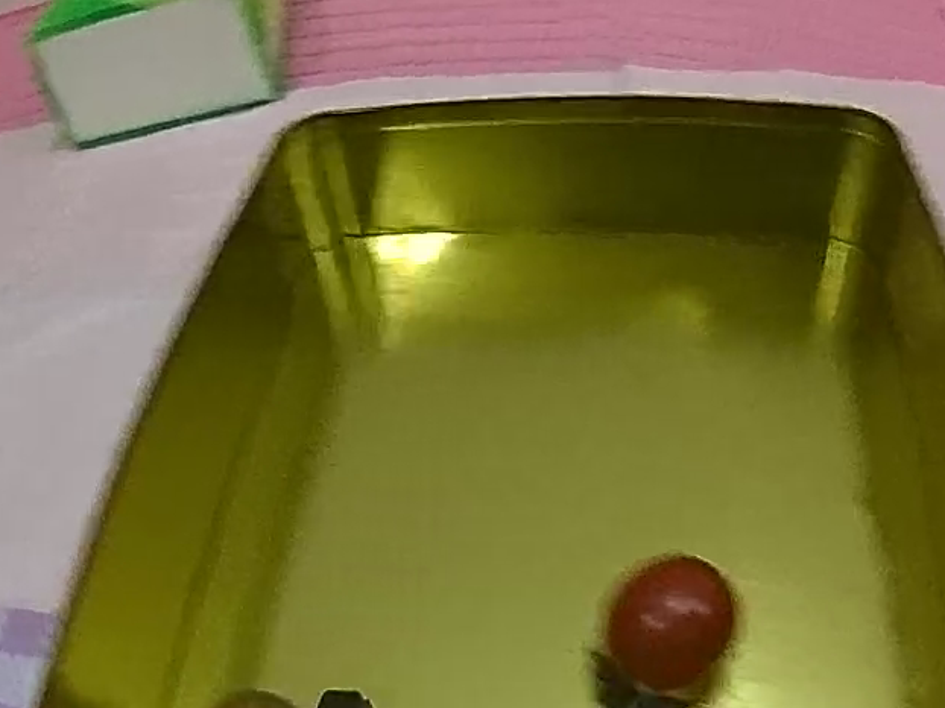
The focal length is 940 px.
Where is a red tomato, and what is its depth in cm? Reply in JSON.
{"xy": [669, 623], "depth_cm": 17.5}
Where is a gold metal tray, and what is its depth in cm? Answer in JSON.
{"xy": [483, 362], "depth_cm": 25.2}
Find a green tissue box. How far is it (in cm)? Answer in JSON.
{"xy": [170, 18], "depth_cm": 32.1}
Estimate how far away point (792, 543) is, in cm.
20.9
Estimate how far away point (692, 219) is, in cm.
27.1
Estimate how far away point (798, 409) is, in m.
0.23
